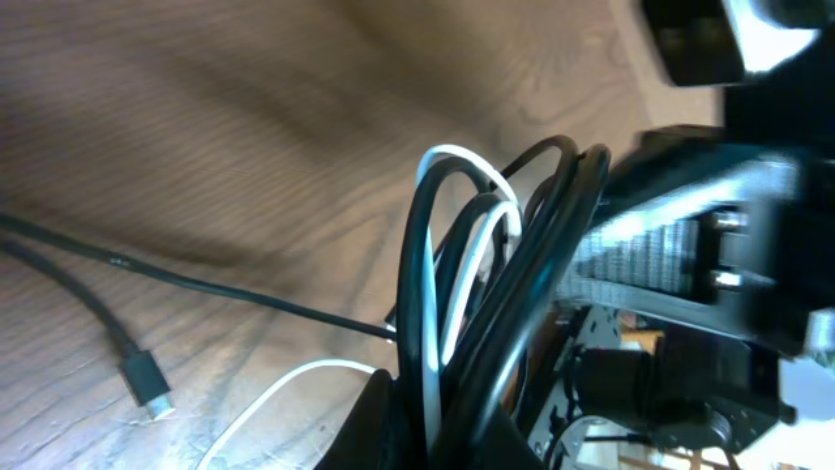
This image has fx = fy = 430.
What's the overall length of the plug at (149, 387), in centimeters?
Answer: 3.3
